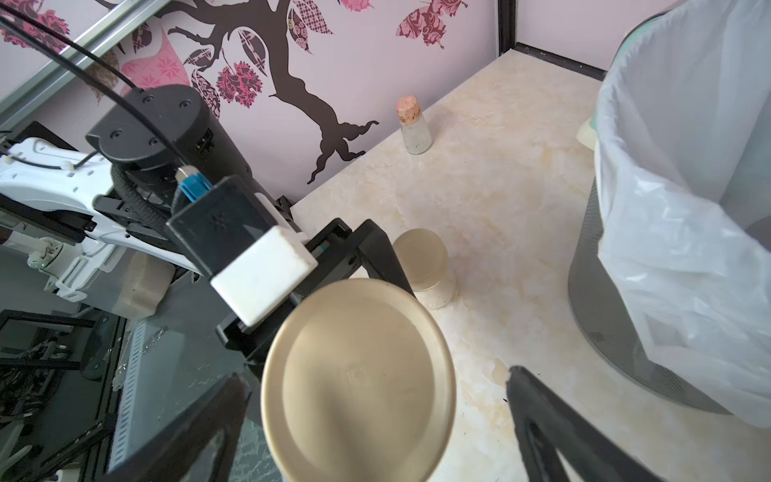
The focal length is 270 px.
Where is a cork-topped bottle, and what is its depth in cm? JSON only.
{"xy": [416, 133], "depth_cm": 60.0}
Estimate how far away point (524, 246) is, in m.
0.441
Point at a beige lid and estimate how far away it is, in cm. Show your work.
Location: (419, 246)
Edges: (411, 229), (436, 283)
Size in the image = √((436 − 411)² + (283 − 229)²) = 60 px
Actual size ≈ 8.1 cm
Depth = focal length × actual size ÷ size in the image = 270 × 8.1 ÷ 60 = 36.5 cm
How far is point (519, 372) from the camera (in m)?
0.090
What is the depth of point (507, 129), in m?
0.575
